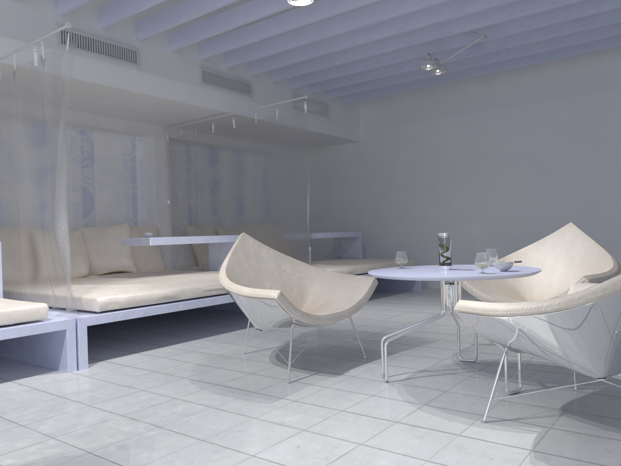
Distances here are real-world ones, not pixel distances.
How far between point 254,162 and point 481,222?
116 inches

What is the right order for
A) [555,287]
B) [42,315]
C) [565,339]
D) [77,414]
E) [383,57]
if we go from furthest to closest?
[383,57]
[555,287]
[42,315]
[77,414]
[565,339]

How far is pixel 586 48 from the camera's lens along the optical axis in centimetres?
535

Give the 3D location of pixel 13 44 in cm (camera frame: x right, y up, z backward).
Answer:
(-211, 134, -382)

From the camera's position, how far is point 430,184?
687 centimetres

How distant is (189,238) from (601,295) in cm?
368

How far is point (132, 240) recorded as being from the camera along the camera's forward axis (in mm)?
4572

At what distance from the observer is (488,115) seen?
640 centimetres

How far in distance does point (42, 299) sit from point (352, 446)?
2.35 meters

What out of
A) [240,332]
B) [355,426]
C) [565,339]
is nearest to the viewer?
[565,339]

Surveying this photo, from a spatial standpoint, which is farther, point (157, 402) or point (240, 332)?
point (240, 332)

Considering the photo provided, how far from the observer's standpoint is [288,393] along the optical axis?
249 cm

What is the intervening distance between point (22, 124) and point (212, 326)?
2051mm

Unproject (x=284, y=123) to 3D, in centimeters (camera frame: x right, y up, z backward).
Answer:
(-24, 102, -499)

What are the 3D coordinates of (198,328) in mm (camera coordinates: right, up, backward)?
(-912, -775, -4362)

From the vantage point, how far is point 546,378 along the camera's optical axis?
2.60 meters

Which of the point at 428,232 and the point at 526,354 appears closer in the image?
the point at 526,354

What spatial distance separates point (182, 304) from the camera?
3.66 meters

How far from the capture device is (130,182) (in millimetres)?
5923

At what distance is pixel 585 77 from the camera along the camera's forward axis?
5.77 meters

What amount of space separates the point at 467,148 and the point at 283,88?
235cm

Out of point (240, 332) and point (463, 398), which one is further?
point (240, 332)

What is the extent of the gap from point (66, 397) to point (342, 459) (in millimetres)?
1486
